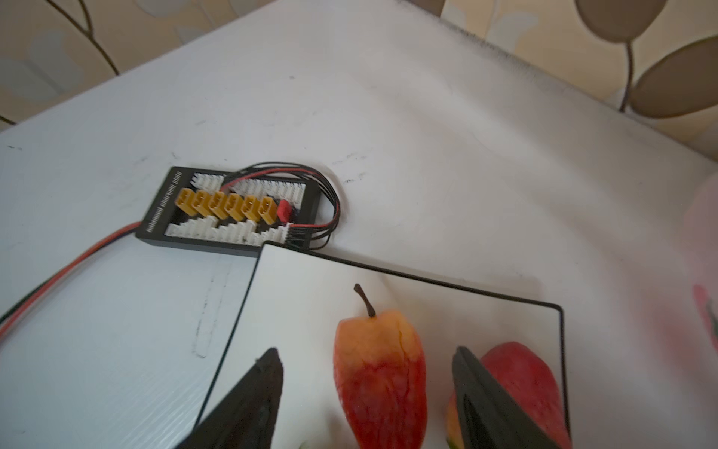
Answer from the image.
lens-to-stemmed pinkish-red cherry at x=379, y=373 distance:
12.8 cm.
Euclidean the stemmed pinkish-red cherry at x=379, y=373–the white square black-rimmed plate at x=295, y=295:
8.1 cm.
the spot at pixel x=345, y=63–the spot at pixel x=352, y=87 distance:
4.3 cm.
deeper of the spot at pixel x=352, y=87 and the white square black-rimmed plate at x=295, y=295:
The spot at pixel x=352, y=87.
est. distance the spot at pixel x=189, y=112 to the spot at pixel x=472, y=137:
30.8 cm.
camera range to the spot at pixel x=345, y=63:
31.5 cm.
range offset the spot at pixel x=189, y=112 behind the spot at pixel x=323, y=325:
10.3 cm.
